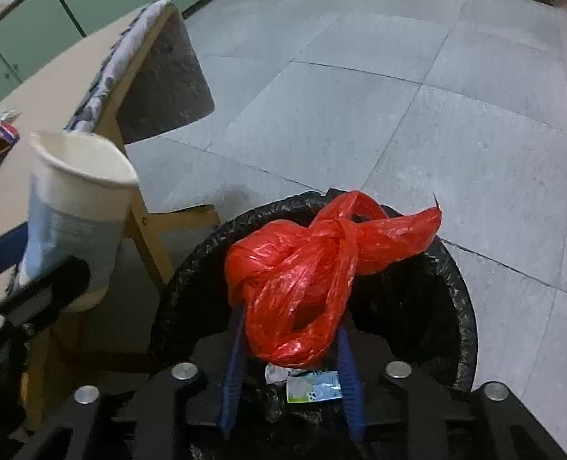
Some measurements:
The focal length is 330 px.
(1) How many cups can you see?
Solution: I can see one cup.
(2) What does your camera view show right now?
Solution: A knotted red plastic bag is at my gripper over a black-lined bin on a grey tiled floor, with a pale cup and a wooden table at the left.
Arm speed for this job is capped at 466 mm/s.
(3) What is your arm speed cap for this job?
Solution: 466 mm/s
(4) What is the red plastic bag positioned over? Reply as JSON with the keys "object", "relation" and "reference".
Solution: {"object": "red plastic bag", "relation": "over", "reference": "black-lined bin"}
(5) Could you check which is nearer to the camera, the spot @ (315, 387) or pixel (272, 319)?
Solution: pixel (272, 319)
